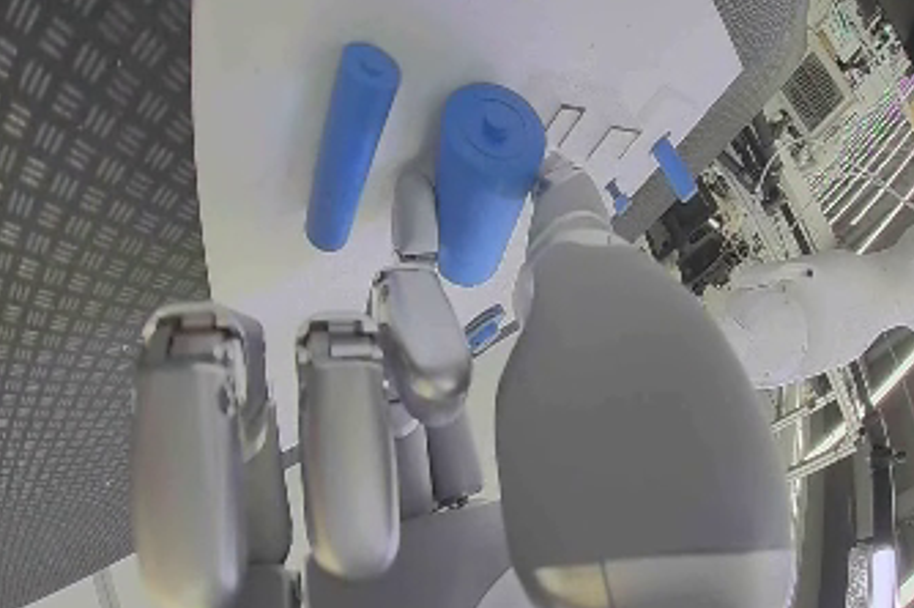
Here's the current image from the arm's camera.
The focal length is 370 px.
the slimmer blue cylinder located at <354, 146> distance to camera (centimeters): 8.7
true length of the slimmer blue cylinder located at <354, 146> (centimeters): 5.3
